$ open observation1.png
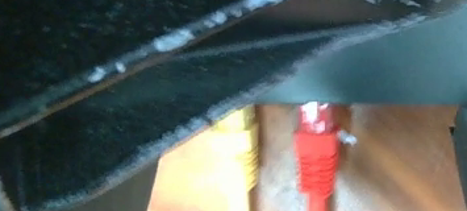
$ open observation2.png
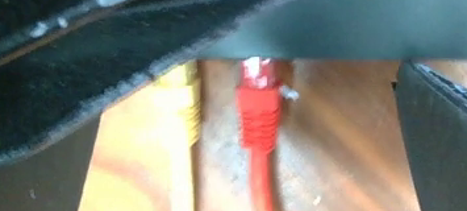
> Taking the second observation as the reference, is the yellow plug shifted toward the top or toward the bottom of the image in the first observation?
Toward the bottom.
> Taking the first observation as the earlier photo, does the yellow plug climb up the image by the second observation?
Yes.
